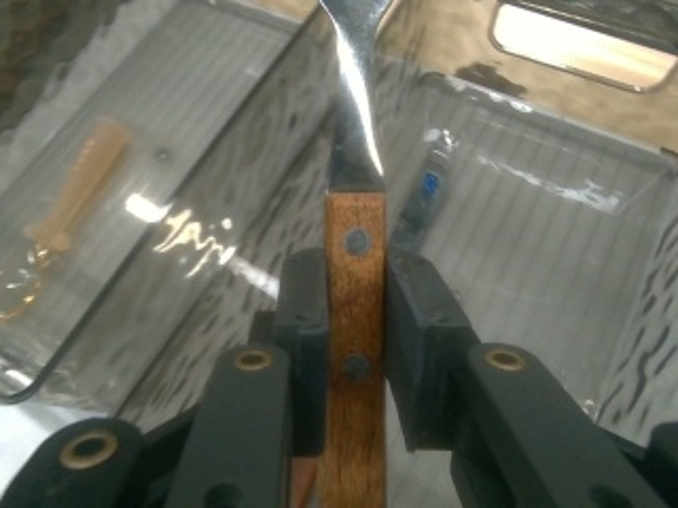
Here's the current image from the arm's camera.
Can you tell me whether pixel (331, 310) or pixel (645, 168) is closer to the camera? -> Pixel (331, 310)
Find the distance between pixel (198, 206) and the camera. Answer in centimetres. Roughly is fine. -> 18 centimeters
What's the z-distance of pixel (134, 312) from the camera? Answer in centimetres. Roughly is fine. -> 18 centimeters
Pixel (126, 174) — depth? Answer in centimetres. Roughly is fine. -> 26 centimeters
Please tell me the depth of pixel (617, 458) as seen from the camera. Answer in centimetres. Roughly is fine. -> 5 centimeters
